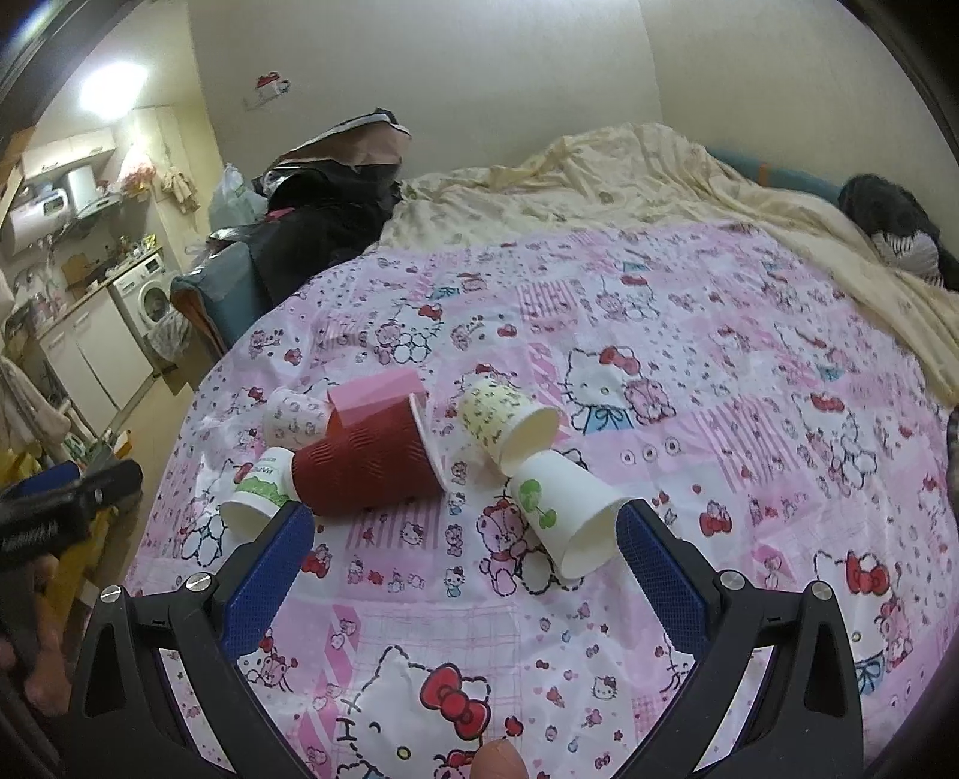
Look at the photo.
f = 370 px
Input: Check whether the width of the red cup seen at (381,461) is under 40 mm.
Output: No.
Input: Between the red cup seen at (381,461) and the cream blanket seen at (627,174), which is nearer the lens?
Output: The nearer one is the red cup.
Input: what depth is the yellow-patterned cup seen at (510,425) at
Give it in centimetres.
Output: That's 28.4 cm.
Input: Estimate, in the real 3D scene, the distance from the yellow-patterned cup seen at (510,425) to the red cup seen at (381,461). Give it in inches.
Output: ~4.0 in
